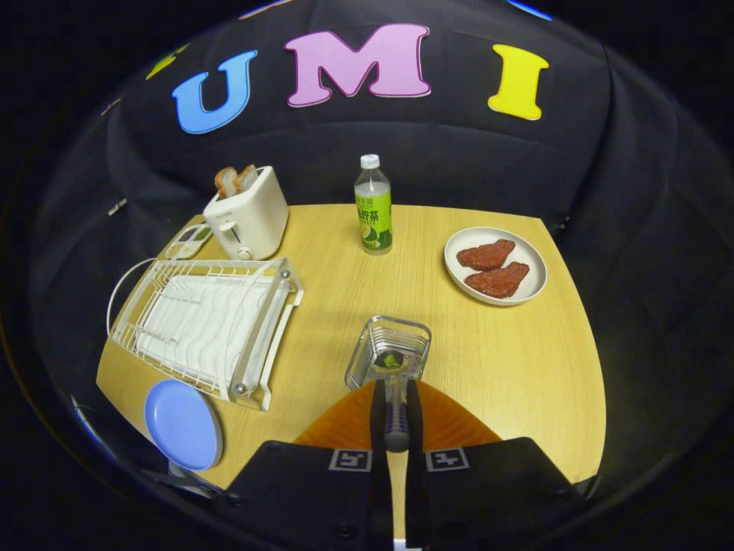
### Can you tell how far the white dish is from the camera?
16.7 inches

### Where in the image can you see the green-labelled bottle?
(371, 205)

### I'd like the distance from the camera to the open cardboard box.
I don't see the open cardboard box anywhere in the frame.

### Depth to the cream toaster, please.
17.2 inches

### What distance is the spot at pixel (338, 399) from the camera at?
12.0 inches

